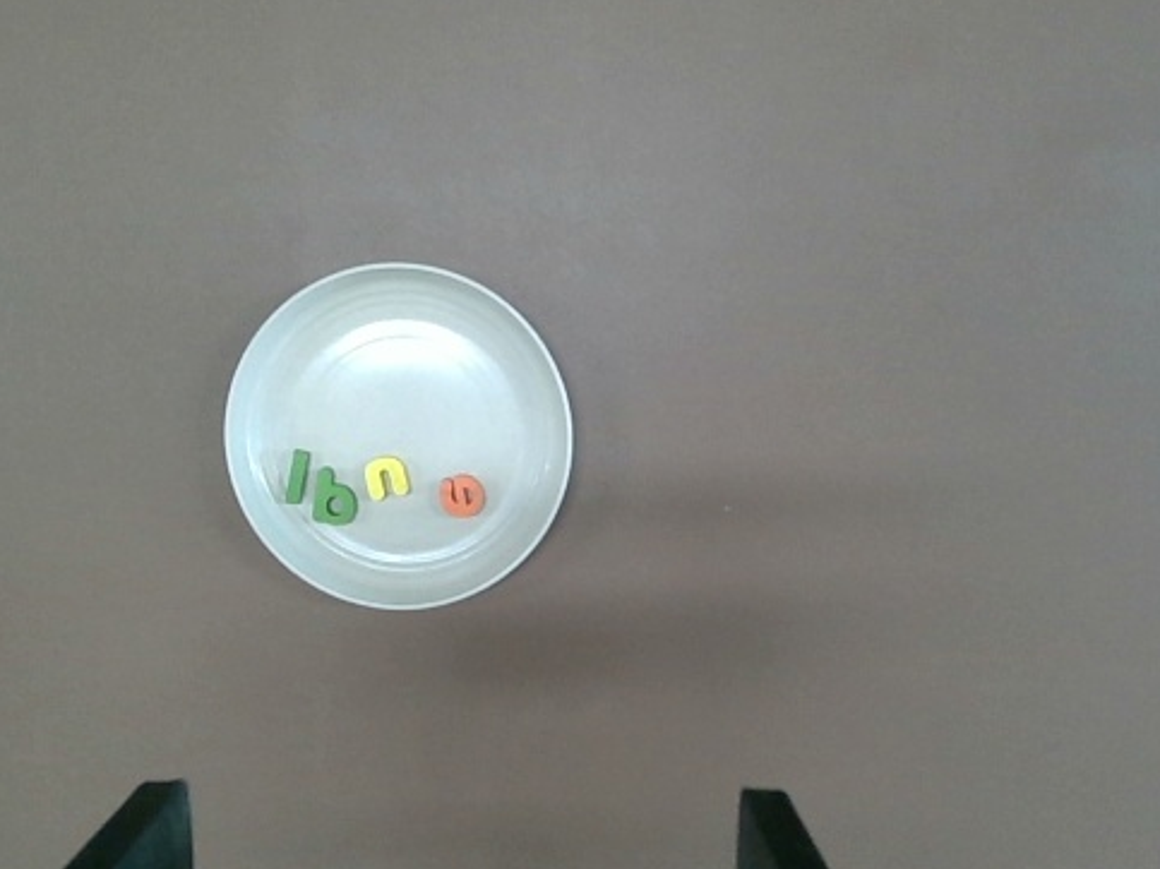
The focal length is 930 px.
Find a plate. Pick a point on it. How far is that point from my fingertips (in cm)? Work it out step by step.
Where the fingertips would meet: at (473, 807), depth ~ 16.4 cm
Plate: at (397, 416), depth ~ 54.9 cm
Forward = object depth - fingertip depth = 54.9 - 16.4 = 38.5 cm
Right of the fingertips ~ -7.0 cm
Down from the fingertips ~ -9.1 cm
Total distance = sqrt(forward**2 + right**2 + down**2) = sqrt(38.5**2 + (-7.0)**2 + (-9.1)**2) = 40.2 cm
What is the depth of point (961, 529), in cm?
55.5
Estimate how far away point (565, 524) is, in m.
0.56
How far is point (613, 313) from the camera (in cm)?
54.3
